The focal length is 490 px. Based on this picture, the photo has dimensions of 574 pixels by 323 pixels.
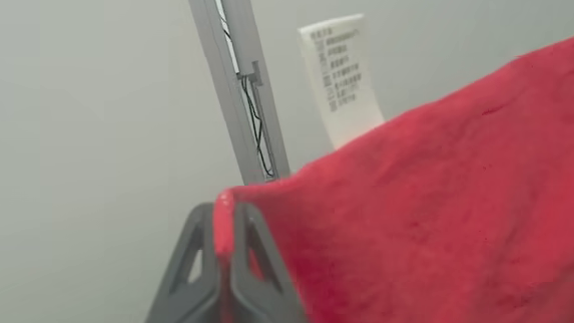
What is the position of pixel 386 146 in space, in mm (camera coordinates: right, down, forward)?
(26, -4, 137)

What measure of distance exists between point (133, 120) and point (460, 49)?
0.456 meters

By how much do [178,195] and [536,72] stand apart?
530mm

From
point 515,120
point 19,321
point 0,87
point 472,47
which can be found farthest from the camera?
point 472,47

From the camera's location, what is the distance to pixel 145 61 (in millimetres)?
583

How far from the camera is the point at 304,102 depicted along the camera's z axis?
26.51 inches

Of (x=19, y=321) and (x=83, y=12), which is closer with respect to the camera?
(x=83, y=12)

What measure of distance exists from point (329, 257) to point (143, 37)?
1.675 feet

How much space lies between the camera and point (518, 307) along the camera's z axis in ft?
0.561

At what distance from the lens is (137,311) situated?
2.234 feet

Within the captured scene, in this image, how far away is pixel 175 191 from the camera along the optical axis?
0.647 meters

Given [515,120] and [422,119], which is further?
[515,120]

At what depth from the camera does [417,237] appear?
144 millimetres

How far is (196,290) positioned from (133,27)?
1.790ft

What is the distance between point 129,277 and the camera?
2.182 feet

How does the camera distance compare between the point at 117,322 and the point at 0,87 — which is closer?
the point at 0,87

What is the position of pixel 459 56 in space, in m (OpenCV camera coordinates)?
(0.237, -0.146, 0.717)

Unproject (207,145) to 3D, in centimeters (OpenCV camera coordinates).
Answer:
(-10.5, -2.1, 64.1)

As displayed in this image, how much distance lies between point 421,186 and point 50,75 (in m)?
0.526

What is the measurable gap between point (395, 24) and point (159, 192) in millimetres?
382

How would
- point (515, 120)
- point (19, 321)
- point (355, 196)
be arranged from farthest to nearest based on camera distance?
point (19, 321) > point (515, 120) > point (355, 196)

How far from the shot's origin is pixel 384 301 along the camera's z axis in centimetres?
13.9

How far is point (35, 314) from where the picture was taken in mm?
638
